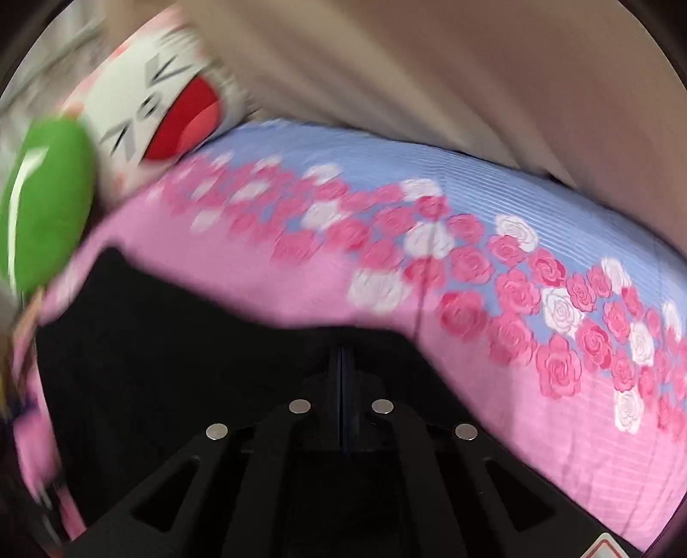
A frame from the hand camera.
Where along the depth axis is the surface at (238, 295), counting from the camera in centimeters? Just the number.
15.0

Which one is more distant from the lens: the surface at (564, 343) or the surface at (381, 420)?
surface at (564, 343)

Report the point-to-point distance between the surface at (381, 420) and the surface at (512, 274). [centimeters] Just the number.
11.0

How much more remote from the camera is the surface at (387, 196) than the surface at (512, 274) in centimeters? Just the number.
5.2

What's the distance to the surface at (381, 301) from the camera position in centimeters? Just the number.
13.2

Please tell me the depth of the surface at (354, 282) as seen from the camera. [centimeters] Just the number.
14.0

